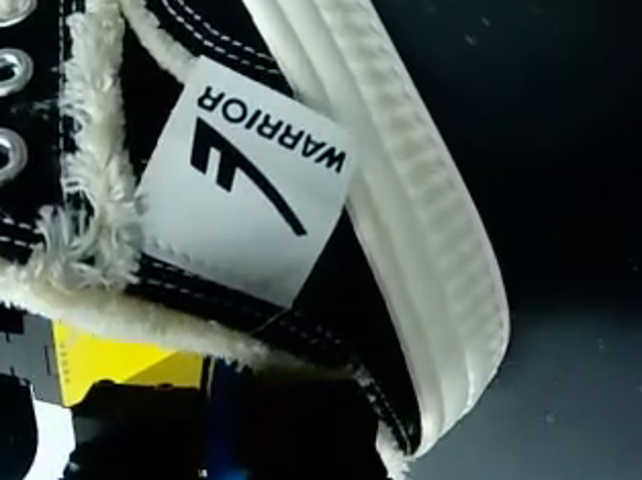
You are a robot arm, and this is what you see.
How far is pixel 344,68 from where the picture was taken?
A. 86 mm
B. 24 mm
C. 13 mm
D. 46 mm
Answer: A
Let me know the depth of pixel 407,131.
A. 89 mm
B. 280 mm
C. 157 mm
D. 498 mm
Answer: A
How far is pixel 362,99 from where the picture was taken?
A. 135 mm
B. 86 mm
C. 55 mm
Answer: B
